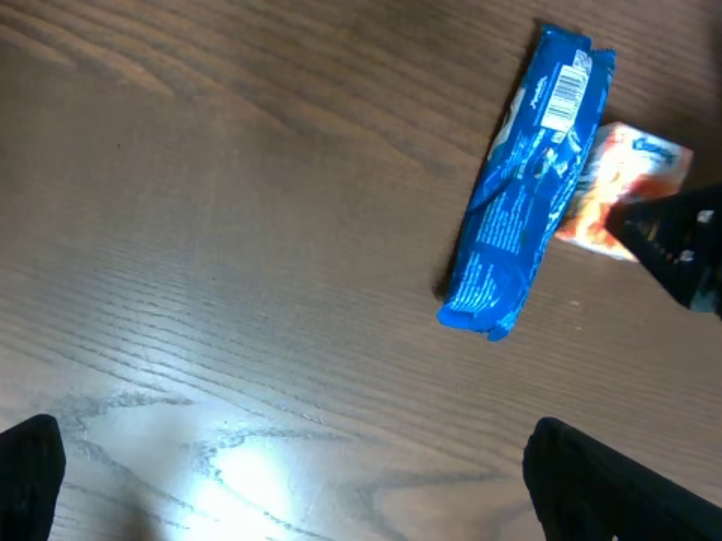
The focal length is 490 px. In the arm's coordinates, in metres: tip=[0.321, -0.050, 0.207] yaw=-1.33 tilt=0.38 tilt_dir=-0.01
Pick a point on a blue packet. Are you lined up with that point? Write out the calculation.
Blue packet: at (546, 134)
Where the gripper would land: (257, 294)
Offset right in the image ~ 0.171 m
Offset up in the image ~ 0.100 m
Image right, in the arm's axes = (cos(yaw), sin(yaw)) = (cos(-1.33), sin(-1.33)) = (0.238, -0.971)
Image up, in the arm's axes = (-sin(yaw), cos(yaw)) = (0.971, 0.238)
Move = offset right * image right + offset up * image up = 0.171 * (0.238, -0.971) + 0.100 * (0.971, 0.238) = (0.138, -0.142) m
New position = tip + move = (0.321, -0.050) + (0.138, -0.142) = (0.459, -0.192) m
Length of the move = sqrt(0.138**2 + (-0.142)**2) = 0.198 m
Lined up (within 0.02 m)? 0.198 >= 0.02, so no
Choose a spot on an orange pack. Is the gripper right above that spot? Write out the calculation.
Orange pack: at (637, 167)
Where the gripper would land: (257, 294)
Offset right in the image ~ 0.227 m
Offset up in the image ~ 0.082 m
Image right, in the arm's axes = (cos(yaw), sin(yaw)) = (cos(-1.33), sin(-1.33)) = (0.238, -0.971)
Image up, in the arm's axes = (-sin(yaw), cos(yaw)) = (0.971, 0.238)
Move = offset right * image right + offset up * image up = 0.227 * (0.238, -0.971) + 0.082 * (0.971, 0.238) = (0.134, -0.201) m
New position = tip + move = (0.321, -0.050) + (0.134, -0.201) = (0.455, -0.251) m
Length of the move = sqrt(0.134**2 + (-0.201)**2) = 0.242 m
Lined up (within 0.02 m)? 0.242 >= 0.02, so no
